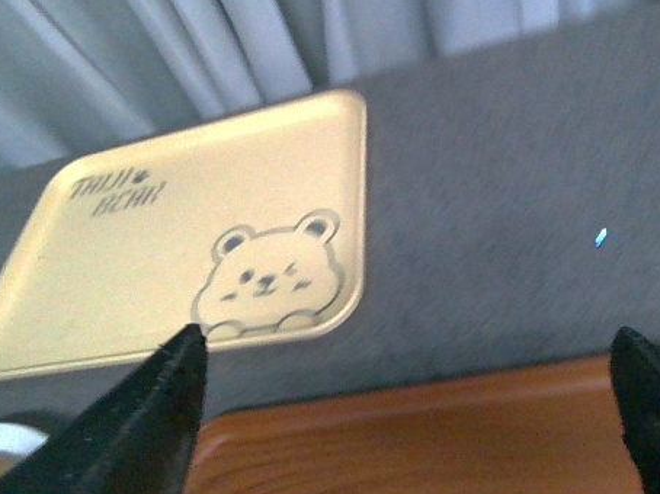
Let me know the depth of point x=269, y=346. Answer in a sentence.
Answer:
Point x=269, y=346 is at a depth of 0.388 meters.
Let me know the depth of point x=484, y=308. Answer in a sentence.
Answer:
Point x=484, y=308 is at a depth of 0.369 meters.
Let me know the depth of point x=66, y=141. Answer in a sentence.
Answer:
Point x=66, y=141 is at a depth of 0.604 meters.
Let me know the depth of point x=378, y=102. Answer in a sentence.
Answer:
Point x=378, y=102 is at a depth of 0.518 meters.
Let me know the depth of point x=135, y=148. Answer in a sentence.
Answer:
Point x=135, y=148 is at a depth of 0.588 meters.
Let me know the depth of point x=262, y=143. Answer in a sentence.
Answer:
Point x=262, y=143 is at a depth of 0.557 meters.
